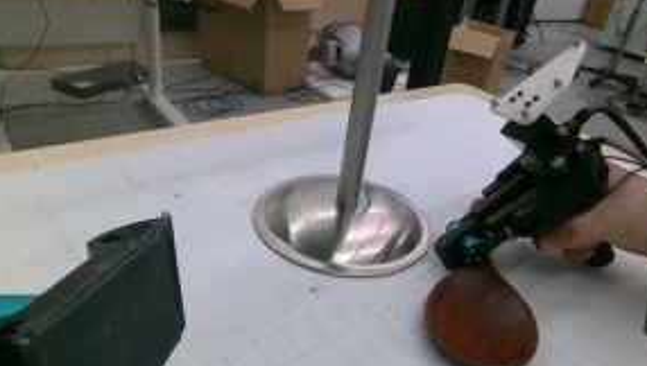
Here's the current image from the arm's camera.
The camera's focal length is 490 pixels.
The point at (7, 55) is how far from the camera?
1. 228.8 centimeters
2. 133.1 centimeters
1
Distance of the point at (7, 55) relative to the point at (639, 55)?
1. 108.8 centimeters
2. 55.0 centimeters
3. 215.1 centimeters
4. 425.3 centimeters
4
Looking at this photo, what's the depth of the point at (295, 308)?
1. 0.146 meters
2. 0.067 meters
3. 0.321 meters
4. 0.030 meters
3
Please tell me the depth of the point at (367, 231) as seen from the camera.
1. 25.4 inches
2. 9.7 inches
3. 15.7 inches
3
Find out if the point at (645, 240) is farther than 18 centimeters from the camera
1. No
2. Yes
2
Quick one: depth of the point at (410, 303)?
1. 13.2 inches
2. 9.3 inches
1
